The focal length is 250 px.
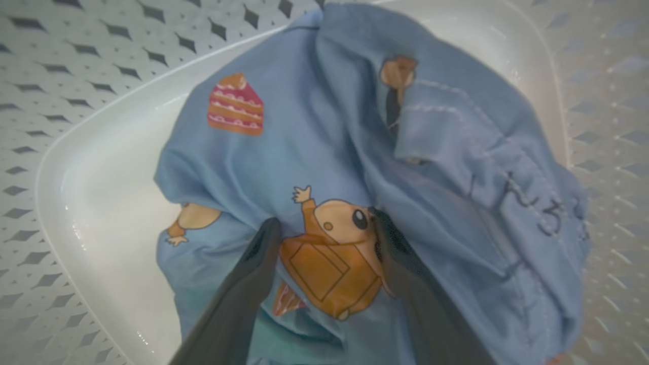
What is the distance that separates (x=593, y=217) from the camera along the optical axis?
0.138 meters

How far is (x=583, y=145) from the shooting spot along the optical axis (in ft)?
0.398

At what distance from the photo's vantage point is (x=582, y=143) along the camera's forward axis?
12.1 centimetres

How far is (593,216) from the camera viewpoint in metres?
0.138

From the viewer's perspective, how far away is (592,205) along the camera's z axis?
0.135 meters

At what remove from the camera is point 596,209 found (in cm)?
13.6
